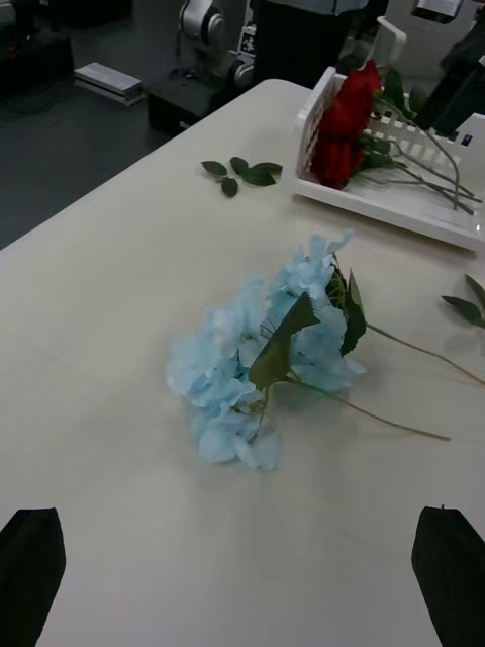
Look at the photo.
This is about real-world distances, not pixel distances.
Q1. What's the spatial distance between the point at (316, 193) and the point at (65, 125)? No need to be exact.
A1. 7 ft

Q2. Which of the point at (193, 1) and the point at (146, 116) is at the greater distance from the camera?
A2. the point at (146, 116)

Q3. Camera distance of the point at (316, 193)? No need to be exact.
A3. 2 ft

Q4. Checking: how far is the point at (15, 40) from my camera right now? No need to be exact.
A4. 7 ft

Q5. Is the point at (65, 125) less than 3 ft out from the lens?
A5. no

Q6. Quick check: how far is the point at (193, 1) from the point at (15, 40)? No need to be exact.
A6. 4 ft

